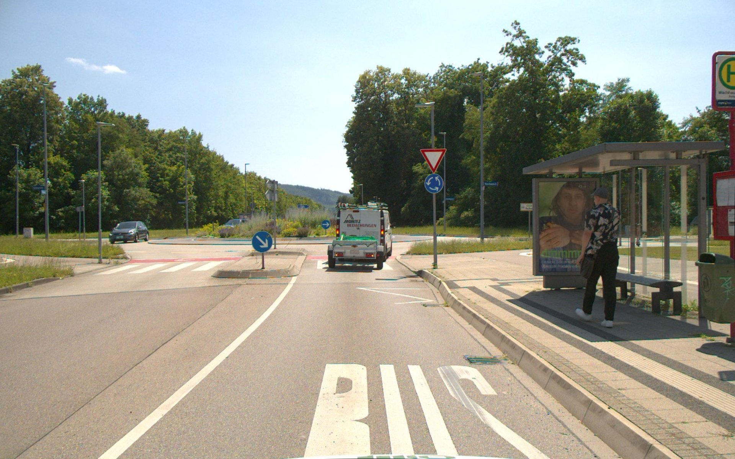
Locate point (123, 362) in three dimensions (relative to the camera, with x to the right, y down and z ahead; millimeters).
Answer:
(-2747, 1429, 6790)

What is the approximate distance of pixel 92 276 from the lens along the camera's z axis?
63.5 ft

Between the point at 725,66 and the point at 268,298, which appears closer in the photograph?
the point at 725,66

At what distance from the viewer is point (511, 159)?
199 ft

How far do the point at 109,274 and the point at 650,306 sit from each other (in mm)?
16185

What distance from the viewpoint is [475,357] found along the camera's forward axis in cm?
733

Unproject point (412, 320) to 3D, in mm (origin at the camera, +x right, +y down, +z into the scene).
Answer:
(642, 1494, 10207)

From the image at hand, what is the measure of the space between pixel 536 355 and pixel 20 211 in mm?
70790

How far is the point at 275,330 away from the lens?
354 inches

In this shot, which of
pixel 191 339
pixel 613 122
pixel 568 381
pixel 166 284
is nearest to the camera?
pixel 568 381

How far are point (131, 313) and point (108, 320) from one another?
0.76m

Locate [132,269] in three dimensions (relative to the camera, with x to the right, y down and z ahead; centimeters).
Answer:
(-836, 145, 2146)

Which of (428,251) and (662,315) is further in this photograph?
(428,251)

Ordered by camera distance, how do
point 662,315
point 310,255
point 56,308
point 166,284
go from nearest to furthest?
point 662,315, point 56,308, point 166,284, point 310,255

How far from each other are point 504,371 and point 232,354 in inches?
124

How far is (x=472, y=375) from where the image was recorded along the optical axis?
21.0 feet

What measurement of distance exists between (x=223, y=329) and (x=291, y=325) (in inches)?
42.1

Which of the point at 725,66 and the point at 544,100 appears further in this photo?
the point at 544,100

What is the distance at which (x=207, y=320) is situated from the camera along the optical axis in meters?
9.79

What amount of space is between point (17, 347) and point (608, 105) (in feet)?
189

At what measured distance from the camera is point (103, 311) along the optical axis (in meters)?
11.3

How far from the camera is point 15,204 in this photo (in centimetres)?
6452

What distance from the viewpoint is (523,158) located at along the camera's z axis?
60003mm
